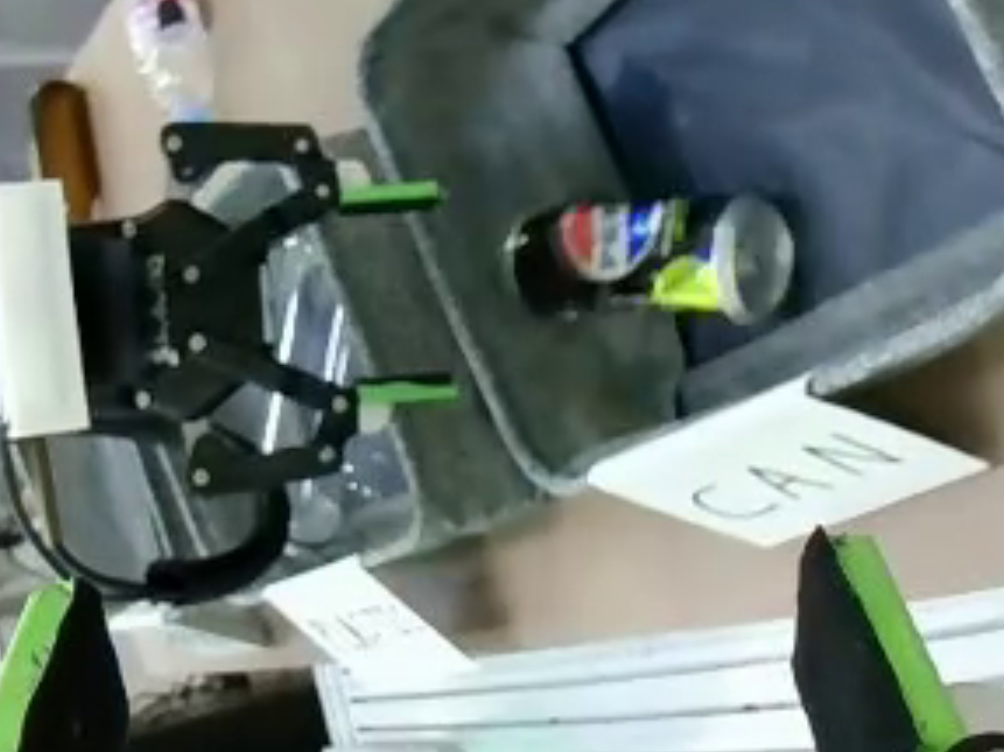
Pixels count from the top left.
To grasp the can located at 655,253, the gripper must open about 1.6 inches.
Along the camera's viewing axis, the can located at 655,253 is 19.4 inches out.
